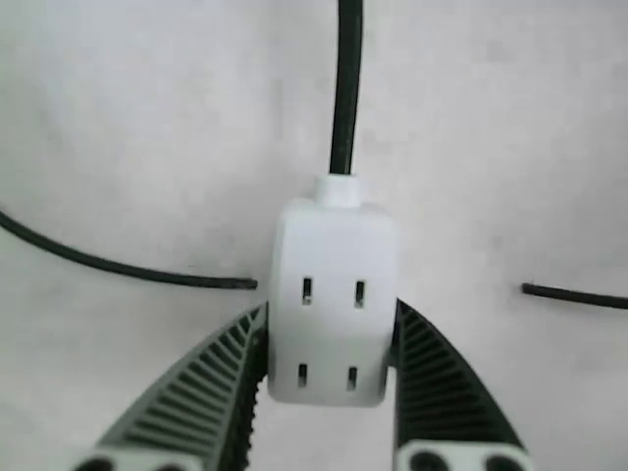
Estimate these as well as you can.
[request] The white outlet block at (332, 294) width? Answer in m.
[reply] 0.030 m
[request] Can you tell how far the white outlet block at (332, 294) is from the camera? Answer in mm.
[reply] 104 mm
